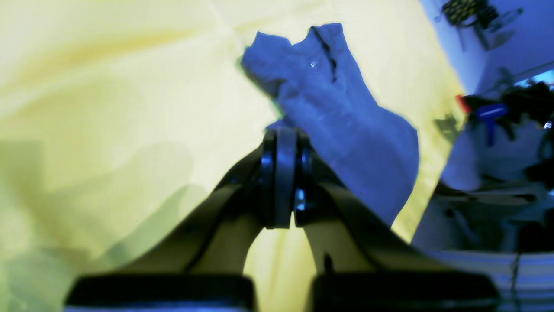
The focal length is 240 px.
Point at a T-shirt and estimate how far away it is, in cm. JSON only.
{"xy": [306, 73], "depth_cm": 29.8}
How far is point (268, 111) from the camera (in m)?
0.25
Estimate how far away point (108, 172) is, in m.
0.16
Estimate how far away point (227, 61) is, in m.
0.24
